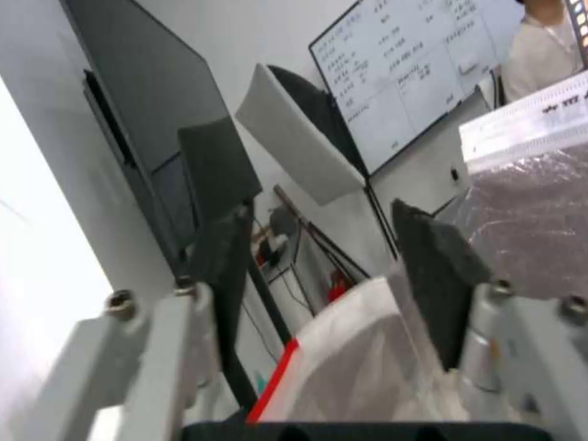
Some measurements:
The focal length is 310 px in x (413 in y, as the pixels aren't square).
Q1. The spot at column 304, row 237 — depth? (Unit: metres)
A1. 2.96 m.

Q2. What's the camera depth reading for the spot at column 81, row 207? (Unit: metres)
A2. 0.72 m.

Q3. please estimate depth for the spot at column 246, row 42
(Unit: metres)
A3. 2.79 m.

Q4. How much more depth does the spot at column 485, row 71 have than the spot at column 315, row 118? (Unit: metres)
A4. 1.07 m.

Q5. What distance is the spot at column 412, row 31 from the camera at? (Unit: metres)
A5. 2.60 m.

Q6. Find the depth of the spot at column 545, row 42. (Unit: metres)
A6. 1.59 m.

